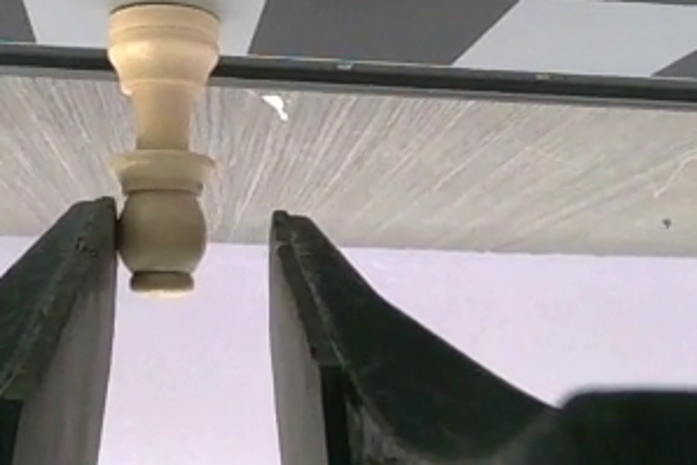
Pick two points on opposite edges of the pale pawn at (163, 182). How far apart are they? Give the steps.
True size ≈ 4.2 cm
Edge pixels: (163, 3), (163, 293)
Apparent size = 293 - 3 = 290 px
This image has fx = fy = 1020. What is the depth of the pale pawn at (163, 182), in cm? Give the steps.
Distance from the camera = focal length × true size / apparent size = 1020 × 4.2 / 290 = 14.8 cm
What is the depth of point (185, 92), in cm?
15.1
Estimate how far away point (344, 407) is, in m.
0.07
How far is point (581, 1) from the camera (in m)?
0.14
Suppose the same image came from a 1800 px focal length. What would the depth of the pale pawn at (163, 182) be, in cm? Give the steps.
Distance from the camera = focal length × true size / apparent size = 1800 × 4.2 / 290 = 26.1 cm
